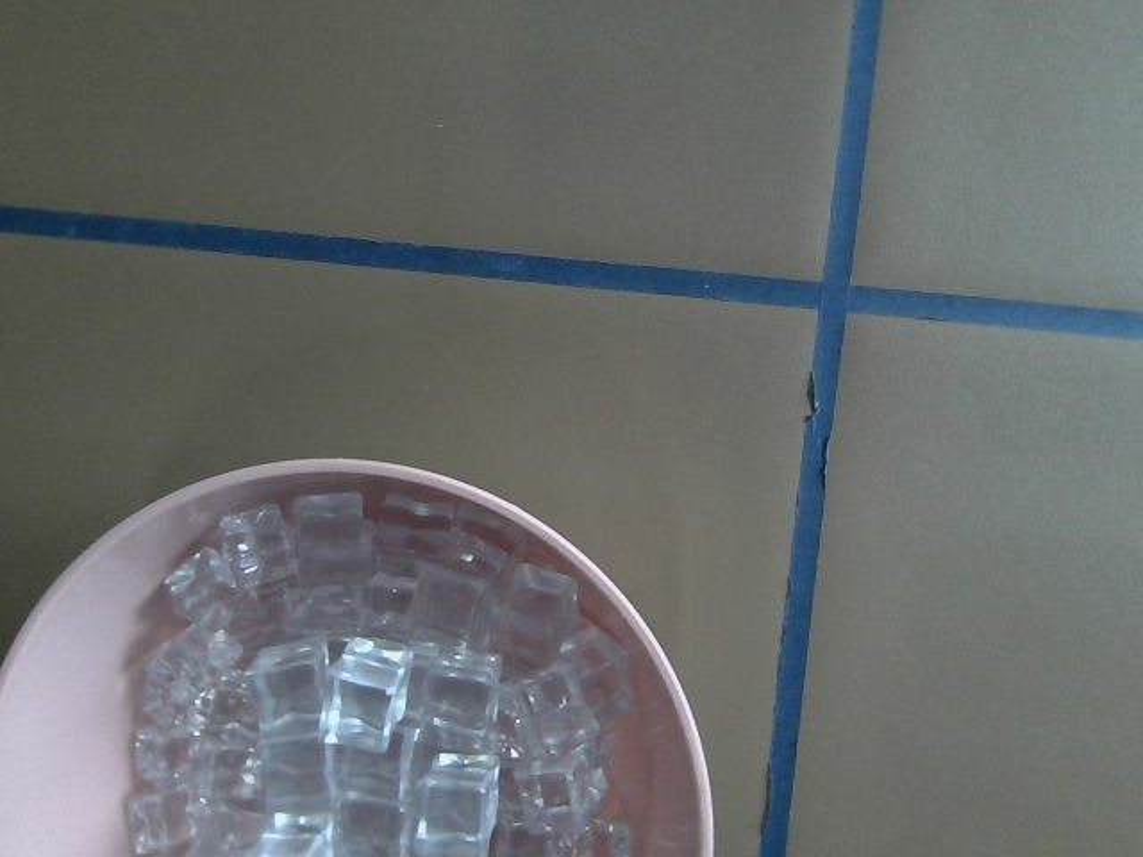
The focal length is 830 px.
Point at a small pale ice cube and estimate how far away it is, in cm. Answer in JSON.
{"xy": [288, 673], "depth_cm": 26.6}
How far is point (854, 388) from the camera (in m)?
0.310
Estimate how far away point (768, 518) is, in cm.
31.3
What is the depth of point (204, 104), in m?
0.312
